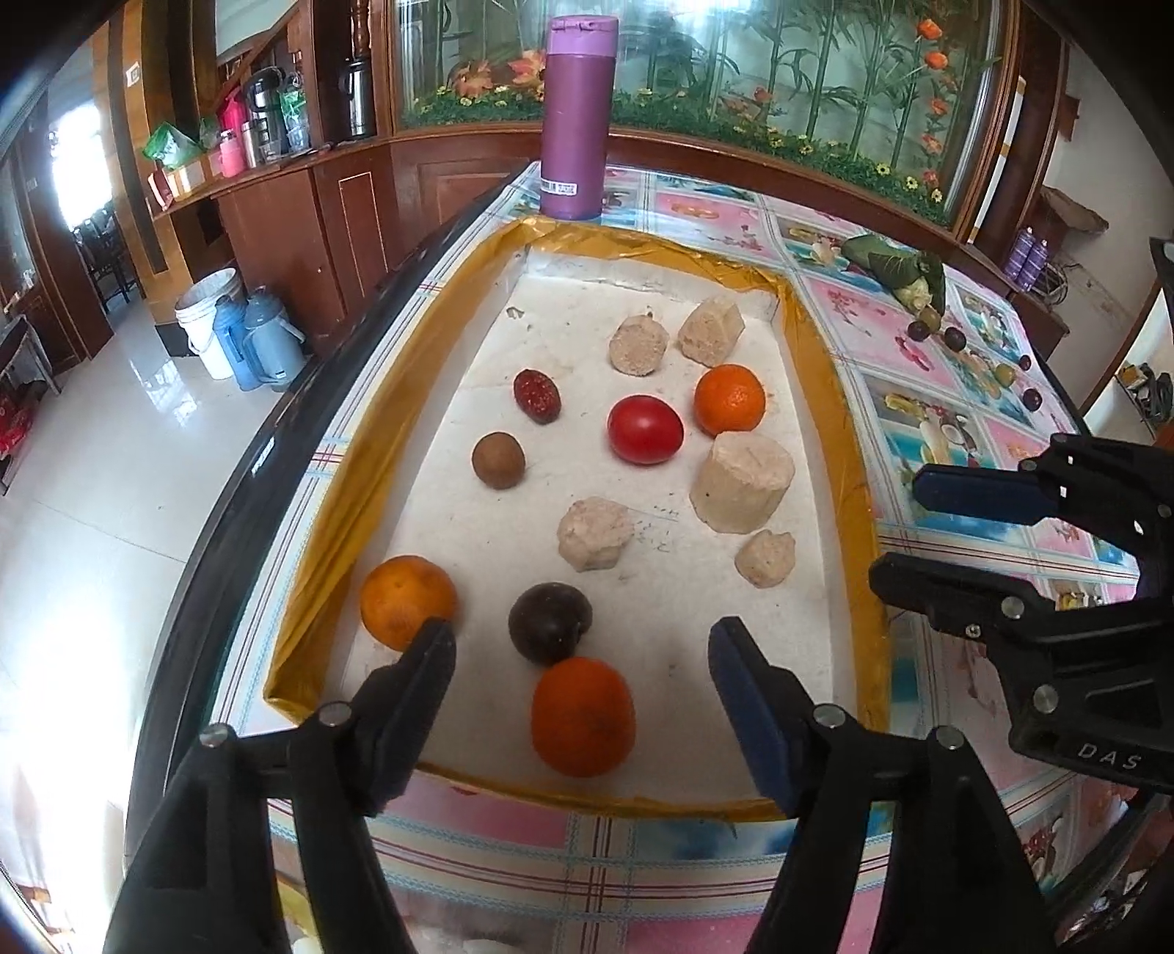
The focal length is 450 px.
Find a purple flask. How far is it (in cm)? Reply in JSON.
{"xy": [572, 197], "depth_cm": 35.3}
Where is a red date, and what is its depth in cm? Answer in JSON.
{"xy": [536, 392], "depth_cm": 20.0}
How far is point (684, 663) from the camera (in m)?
0.149
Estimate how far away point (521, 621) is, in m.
0.137
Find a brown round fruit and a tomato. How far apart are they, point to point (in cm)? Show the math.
Brown round fruit: at (499, 461), depth ~ 17.1 cm
Tomato: at (646, 432), depth ~ 18.1 cm
Difference across the image ~ 5.9 cm
Depth difference = 18.1 - 17.1 = 1.0 cm
Distance = sqrt(difference across the image**2 + depth difference**2) = sqrt(5.9**2 + 1.0**2) = 6.0 cm
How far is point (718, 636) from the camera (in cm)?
10.7
